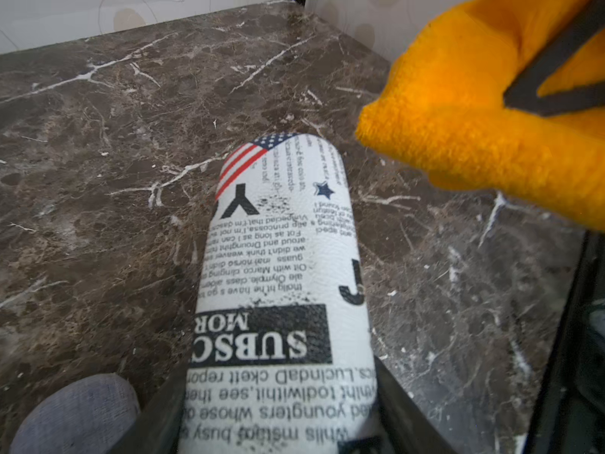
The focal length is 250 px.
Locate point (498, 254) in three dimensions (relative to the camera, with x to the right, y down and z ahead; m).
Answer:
(0.234, 0.031, 0.332)

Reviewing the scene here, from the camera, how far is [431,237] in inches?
12.64

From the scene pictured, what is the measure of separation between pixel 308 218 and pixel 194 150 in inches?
10.34

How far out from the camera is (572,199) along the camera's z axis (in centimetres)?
11.1

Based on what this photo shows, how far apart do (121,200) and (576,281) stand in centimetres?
52.9

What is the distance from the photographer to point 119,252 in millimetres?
222

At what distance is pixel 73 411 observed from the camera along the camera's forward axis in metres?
0.139

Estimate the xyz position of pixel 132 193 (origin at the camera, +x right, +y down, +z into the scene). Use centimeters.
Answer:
(-18.1, -3.3, 25.5)

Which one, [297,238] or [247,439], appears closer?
[247,439]

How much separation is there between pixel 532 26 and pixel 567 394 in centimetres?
29.8

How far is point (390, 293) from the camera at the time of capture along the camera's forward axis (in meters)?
0.269

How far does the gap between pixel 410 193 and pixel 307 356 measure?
0.321 metres

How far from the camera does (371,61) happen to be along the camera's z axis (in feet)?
1.718

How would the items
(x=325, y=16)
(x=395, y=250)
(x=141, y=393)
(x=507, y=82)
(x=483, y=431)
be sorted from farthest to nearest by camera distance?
1. (x=325, y=16)
2. (x=395, y=250)
3. (x=483, y=431)
4. (x=141, y=393)
5. (x=507, y=82)

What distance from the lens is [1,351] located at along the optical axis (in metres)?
0.167

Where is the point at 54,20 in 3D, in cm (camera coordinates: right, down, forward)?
(-38.6, -30.1, 35.9)

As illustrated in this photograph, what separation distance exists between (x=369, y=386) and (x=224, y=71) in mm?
451

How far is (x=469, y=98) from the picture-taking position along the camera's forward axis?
13.1cm

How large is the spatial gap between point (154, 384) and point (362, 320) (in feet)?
0.595

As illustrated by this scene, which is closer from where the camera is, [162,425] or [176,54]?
[162,425]

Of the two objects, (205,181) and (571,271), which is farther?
(571,271)

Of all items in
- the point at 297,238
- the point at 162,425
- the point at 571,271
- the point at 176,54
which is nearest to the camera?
the point at 162,425

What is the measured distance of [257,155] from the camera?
114mm
